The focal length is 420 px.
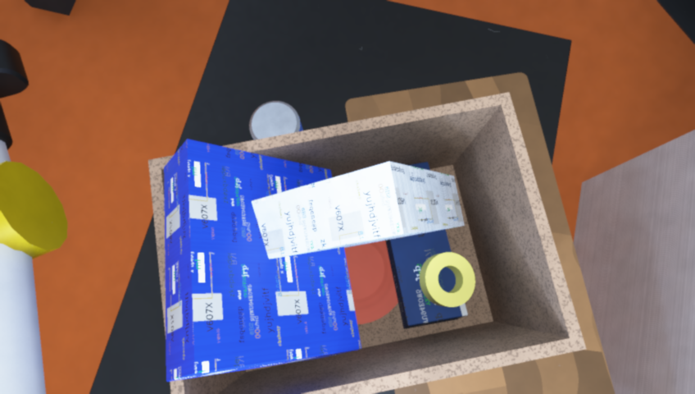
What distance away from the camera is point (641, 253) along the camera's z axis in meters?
0.957

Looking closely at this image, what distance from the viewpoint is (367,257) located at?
2.038 feet

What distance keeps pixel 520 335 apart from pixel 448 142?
0.238 meters

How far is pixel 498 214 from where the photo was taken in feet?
1.663

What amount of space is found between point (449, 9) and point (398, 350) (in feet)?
4.202

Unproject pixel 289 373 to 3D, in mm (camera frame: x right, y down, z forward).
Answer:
(-69, 211, 510)

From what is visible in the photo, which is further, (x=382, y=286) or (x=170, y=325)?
(x=382, y=286)

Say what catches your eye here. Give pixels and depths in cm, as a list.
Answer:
- box (237, 272): 37.2 cm

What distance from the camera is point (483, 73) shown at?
0.691 meters

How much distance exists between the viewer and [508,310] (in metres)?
0.536

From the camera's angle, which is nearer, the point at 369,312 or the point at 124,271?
the point at 369,312

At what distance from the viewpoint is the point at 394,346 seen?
551 millimetres

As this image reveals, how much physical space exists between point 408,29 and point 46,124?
1.272 m

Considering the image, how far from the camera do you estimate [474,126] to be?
49.5 cm

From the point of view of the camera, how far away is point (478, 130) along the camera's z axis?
20.20 inches

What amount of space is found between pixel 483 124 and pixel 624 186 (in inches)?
32.00

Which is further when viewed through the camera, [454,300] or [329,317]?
[454,300]

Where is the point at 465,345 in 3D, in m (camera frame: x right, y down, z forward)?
(0.127, 0.160, 0.458)
